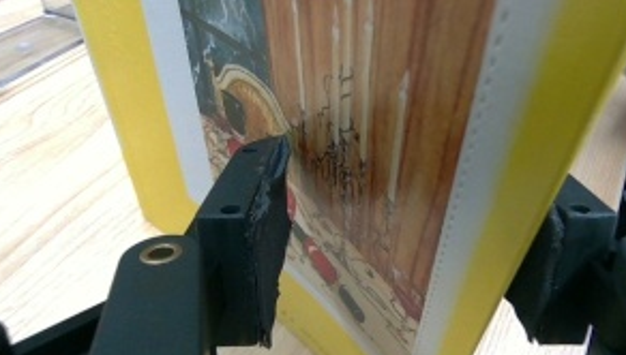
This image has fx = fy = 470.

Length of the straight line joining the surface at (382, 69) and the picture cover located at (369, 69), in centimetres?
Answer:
0.3
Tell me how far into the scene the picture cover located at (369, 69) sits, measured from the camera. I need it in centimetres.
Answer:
8.1
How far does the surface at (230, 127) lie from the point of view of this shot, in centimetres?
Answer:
13.0
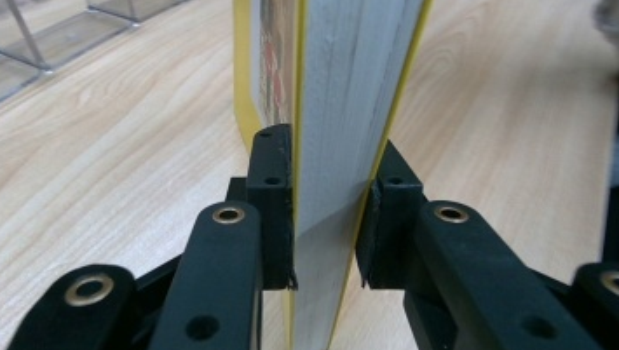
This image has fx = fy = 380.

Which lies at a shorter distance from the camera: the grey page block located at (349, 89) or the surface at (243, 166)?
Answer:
grey page block located at (349, 89)
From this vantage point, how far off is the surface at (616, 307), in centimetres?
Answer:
5.7
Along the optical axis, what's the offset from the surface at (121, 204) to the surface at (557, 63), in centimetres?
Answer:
13.1
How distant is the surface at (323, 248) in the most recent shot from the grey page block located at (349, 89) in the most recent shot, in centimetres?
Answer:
4.1
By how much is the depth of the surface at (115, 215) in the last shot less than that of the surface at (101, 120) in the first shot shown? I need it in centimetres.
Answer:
8.7
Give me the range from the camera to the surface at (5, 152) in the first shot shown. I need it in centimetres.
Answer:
23.5
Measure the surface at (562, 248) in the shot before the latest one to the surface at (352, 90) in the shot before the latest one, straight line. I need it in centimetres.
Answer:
4.5
